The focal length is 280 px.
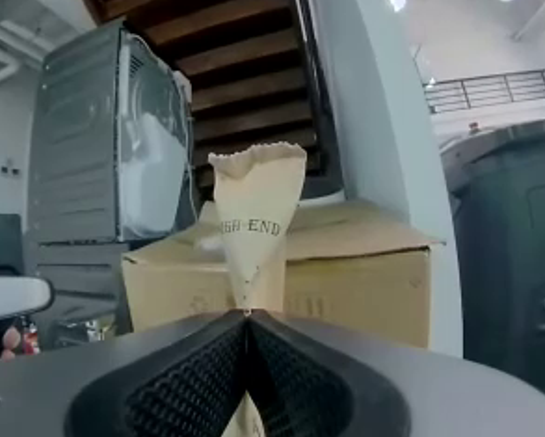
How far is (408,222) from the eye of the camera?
599 millimetres

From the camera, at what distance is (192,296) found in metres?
0.446

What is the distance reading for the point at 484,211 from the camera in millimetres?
701

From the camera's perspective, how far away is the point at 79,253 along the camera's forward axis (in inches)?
32.72

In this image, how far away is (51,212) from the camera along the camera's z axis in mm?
855

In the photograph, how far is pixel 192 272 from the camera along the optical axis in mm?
440

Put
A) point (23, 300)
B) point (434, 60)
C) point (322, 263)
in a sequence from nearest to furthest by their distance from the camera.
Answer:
point (23, 300)
point (322, 263)
point (434, 60)

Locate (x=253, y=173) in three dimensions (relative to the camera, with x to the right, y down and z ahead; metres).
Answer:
(-0.008, -0.019, 0.118)

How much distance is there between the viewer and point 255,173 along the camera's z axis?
11.8 cm

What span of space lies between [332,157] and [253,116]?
714 millimetres

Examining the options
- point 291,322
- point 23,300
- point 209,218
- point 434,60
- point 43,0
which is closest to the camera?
point 291,322

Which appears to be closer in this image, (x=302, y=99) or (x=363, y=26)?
(x=363, y=26)

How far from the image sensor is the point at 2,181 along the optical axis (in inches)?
68.66

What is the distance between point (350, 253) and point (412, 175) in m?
0.321

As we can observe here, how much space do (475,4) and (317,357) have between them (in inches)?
234.23

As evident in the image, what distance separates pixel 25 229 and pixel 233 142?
1.923 metres

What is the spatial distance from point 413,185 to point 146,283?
57.8 cm

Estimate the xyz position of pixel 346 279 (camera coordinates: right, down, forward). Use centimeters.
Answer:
(10.1, 8.5, 38.3)

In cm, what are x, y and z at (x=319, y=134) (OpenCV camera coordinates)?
(36.0, -63.0, 205.9)

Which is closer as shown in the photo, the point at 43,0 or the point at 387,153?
the point at 387,153

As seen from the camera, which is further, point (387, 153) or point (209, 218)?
point (209, 218)

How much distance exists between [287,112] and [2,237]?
2366mm

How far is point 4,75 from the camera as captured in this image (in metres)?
1.500
